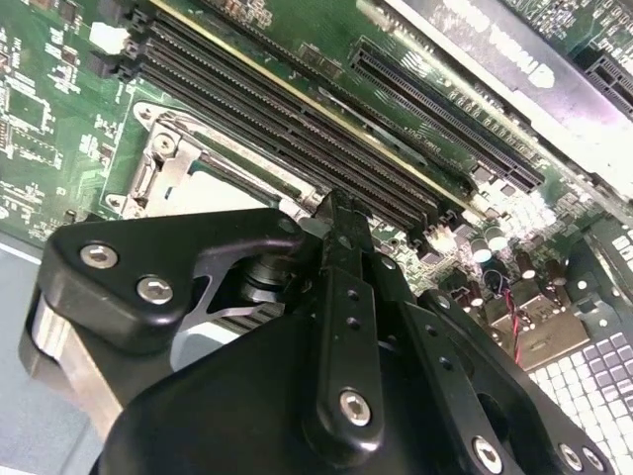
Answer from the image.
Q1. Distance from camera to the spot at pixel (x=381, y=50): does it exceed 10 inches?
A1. No

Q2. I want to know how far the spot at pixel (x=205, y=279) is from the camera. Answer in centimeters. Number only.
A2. 9.2

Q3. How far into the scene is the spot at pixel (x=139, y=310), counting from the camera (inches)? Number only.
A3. 2.5

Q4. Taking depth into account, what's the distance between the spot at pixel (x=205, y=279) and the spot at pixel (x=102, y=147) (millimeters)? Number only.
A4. 119

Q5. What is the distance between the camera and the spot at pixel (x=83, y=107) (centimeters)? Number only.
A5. 16.3

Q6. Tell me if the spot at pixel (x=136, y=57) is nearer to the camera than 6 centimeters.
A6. No

